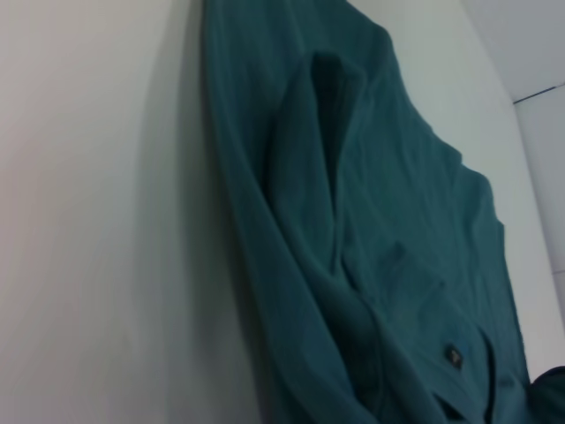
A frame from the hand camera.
larger camera distance the spot at pixel (515, 62) or the spot at pixel (29, 339): the spot at pixel (515, 62)
dist the spot at pixel (55, 371) to the spot at pixel (140, 304): 3.9 centimeters
range to the spot at pixel (41, 14): 19.0 centimeters
less depth (the spot at pixel (262, 253) vs the spot at pixel (140, 304)): the spot at pixel (140, 304)
the spot at pixel (524, 57)/the spot at pixel (55, 371) closer to camera: the spot at pixel (55, 371)
the spot at pixel (41, 14)–the spot at pixel (515, 62) distance: 104.3 centimeters
